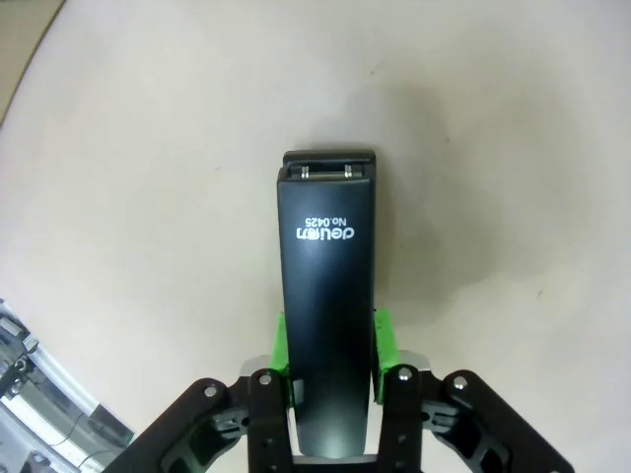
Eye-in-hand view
[request] I'm trying to tell which is farther from the camera, the spot at pixel x=415, y=127 or the spot at pixel x=198, y=154.
[reply] The spot at pixel x=198, y=154
[request] quick q: the spot at pixel x=604, y=282 under 8.5 centimeters from the cam? (Y/N)
[reply] N
[request] How far does the camera sit from the spot at pixel x=422, y=216?
[reply] About 14.1 centimeters
